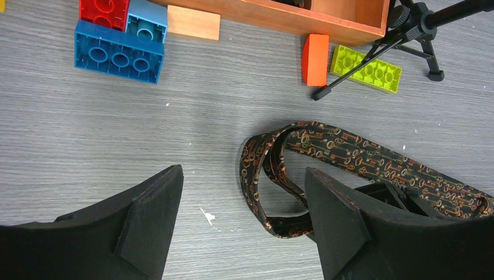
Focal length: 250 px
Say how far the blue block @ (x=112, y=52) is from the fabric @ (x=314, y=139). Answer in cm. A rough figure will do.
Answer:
22 centimetres
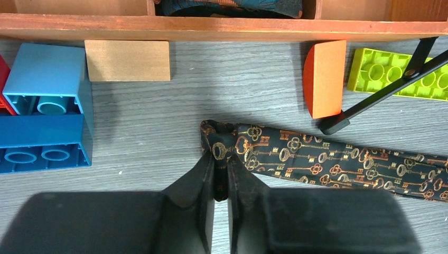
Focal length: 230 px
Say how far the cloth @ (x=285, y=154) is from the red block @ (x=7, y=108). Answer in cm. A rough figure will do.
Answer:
17 centimetres
